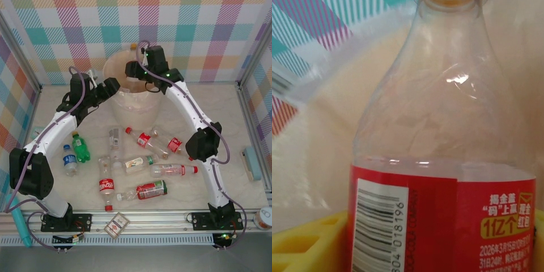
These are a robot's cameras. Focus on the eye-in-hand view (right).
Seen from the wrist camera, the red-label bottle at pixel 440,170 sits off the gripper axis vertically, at 38 millimeters up.
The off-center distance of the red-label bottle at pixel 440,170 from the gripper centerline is 1 millimeter to the right.
